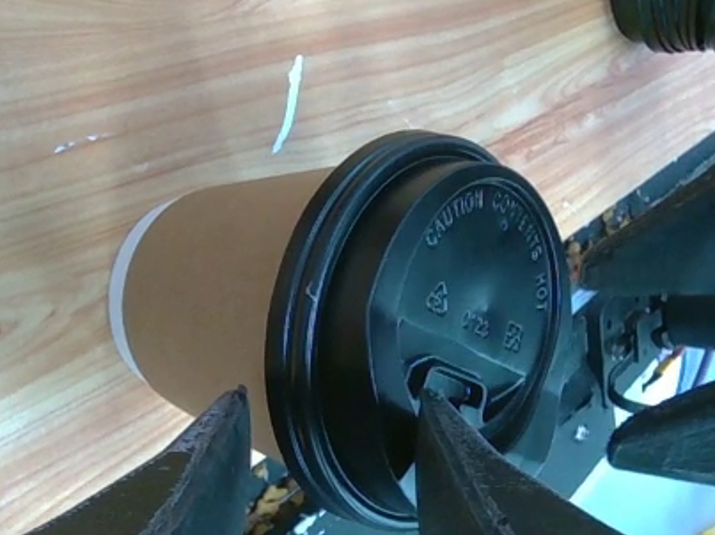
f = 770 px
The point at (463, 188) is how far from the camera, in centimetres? About 15.9cm.
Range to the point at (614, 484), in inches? It's roughly 19.6in from the lens.
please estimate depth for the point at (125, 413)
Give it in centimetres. Roughly 21.7cm.
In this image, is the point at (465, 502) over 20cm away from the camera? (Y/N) N
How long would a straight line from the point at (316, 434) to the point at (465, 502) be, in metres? They're about 0.060m apart.
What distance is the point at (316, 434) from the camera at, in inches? Roughly 5.7in.
